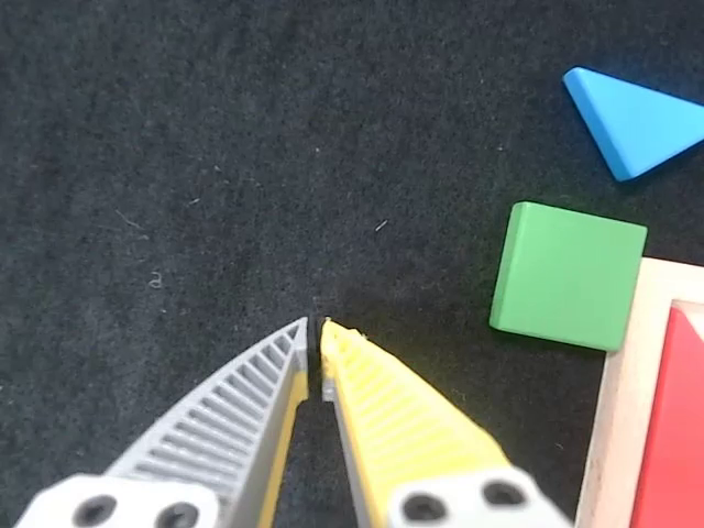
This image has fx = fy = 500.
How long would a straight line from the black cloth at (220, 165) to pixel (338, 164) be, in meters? 0.033
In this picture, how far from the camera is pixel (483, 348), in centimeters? 14.4
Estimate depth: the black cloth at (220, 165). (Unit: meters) 0.142
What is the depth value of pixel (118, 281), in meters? 0.141
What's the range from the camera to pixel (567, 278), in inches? 5.3
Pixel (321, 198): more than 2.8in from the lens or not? Yes
